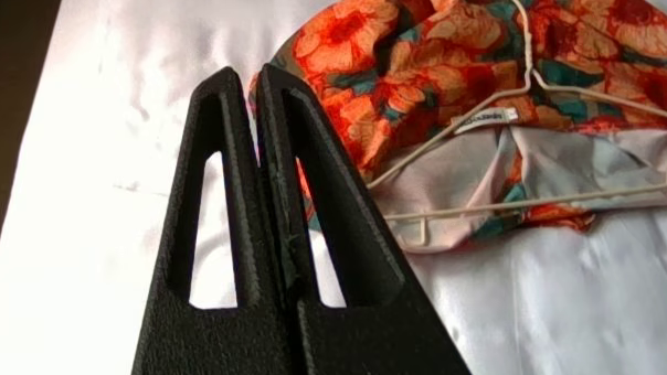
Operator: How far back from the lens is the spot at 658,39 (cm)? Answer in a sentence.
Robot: The spot at 658,39 appears at a camera distance of 73.0 cm.
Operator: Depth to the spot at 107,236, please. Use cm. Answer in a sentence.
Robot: In camera coordinates, the spot at 107,236 has a depth of 58.2 cm.
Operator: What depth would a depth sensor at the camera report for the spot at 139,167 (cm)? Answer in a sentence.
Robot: The scene depth at the spot at 139,167 is 61.7 cm.
